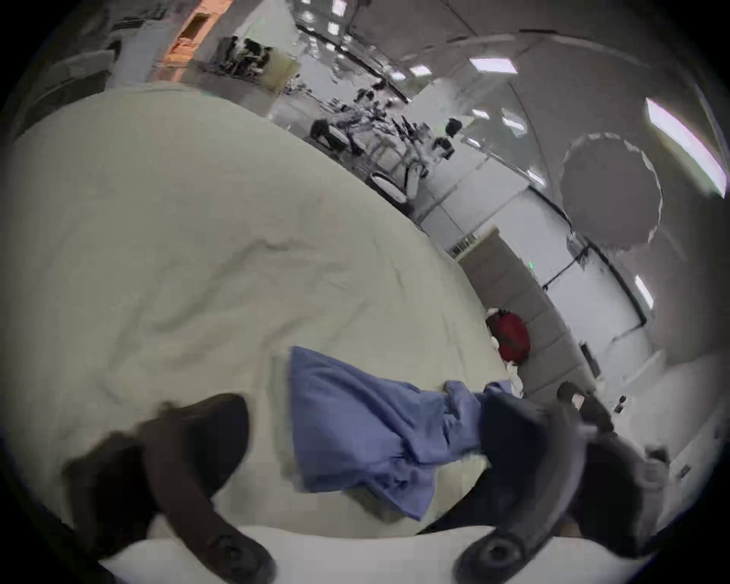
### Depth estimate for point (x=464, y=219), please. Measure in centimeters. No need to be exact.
281cm

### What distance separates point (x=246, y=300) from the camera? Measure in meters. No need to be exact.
0.21m

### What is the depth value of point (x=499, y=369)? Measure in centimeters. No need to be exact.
72cm

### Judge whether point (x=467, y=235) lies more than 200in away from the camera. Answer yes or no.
no

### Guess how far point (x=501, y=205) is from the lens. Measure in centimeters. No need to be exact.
236cm

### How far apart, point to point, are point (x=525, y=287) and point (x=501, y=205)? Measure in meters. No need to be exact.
2.01m

